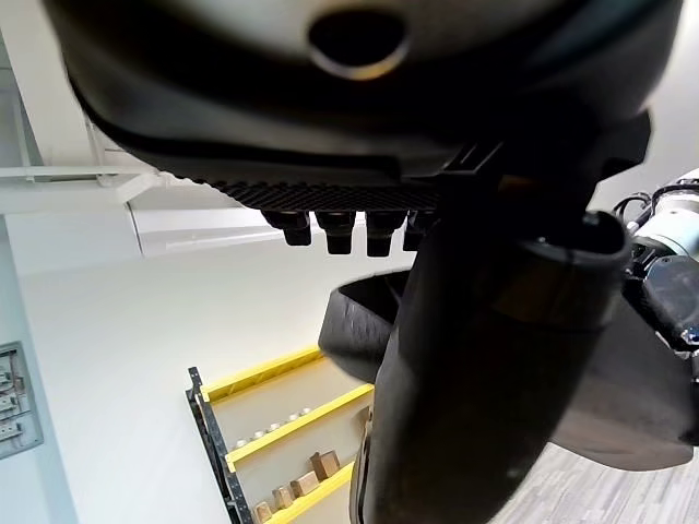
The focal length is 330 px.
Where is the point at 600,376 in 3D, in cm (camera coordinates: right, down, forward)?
(10.6, 4.4, 15.0)

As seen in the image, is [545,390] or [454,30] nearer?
[454,30]

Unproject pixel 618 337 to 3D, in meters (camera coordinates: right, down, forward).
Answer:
(0.122, 0.029, 0.159)

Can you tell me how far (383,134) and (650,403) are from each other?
0.191 meters

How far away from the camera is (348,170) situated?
6.5 centimetres

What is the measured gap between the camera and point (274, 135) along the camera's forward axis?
5.9 centimetres

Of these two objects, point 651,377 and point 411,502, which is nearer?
point 411,502

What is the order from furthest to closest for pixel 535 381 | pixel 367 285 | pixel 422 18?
pixel 367 285
pixel 535 381
pixel 422 18

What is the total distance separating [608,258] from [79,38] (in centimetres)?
9.1

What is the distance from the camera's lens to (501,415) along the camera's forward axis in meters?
0.069

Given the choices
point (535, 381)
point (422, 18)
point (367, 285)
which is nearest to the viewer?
point (422, 18)

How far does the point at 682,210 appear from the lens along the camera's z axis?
27.3 centimetres

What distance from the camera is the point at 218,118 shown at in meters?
0.056

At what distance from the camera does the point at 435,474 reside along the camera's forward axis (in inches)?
3.18

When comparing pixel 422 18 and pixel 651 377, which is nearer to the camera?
pixel 422 18

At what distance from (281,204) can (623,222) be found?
0.076m

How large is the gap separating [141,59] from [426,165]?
0.049 meters

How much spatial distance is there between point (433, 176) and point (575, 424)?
5.46 inches

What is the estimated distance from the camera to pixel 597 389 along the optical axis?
0.489 ft

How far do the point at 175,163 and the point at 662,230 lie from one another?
352mm

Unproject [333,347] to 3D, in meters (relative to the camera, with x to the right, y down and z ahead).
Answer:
(-0.012, 0.028, 0.132)

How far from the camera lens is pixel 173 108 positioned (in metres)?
0.055

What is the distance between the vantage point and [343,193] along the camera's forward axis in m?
0.078
